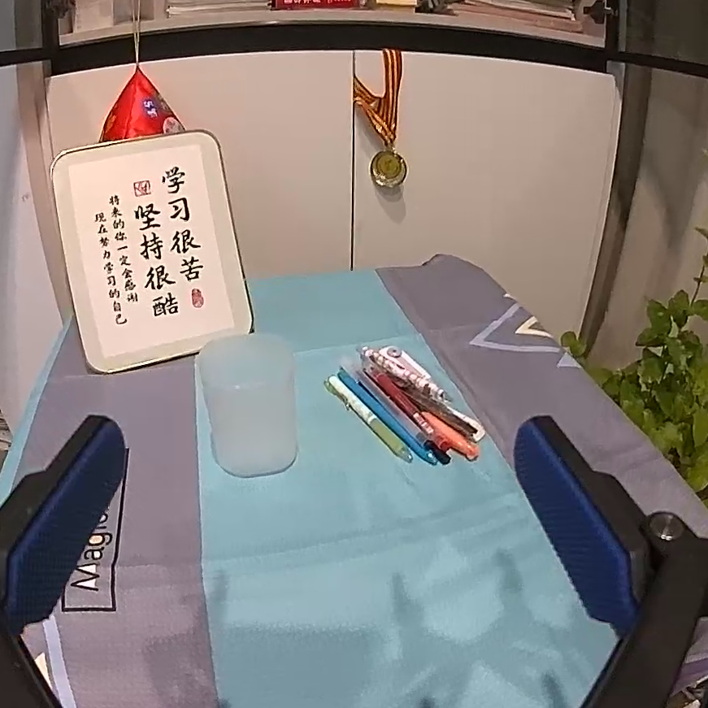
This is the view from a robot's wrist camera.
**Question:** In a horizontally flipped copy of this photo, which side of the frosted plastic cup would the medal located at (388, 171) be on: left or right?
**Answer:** left

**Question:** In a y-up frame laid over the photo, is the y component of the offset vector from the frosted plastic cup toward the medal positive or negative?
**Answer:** positive

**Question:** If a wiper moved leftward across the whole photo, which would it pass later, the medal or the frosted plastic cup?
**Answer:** the frosted plastic cup

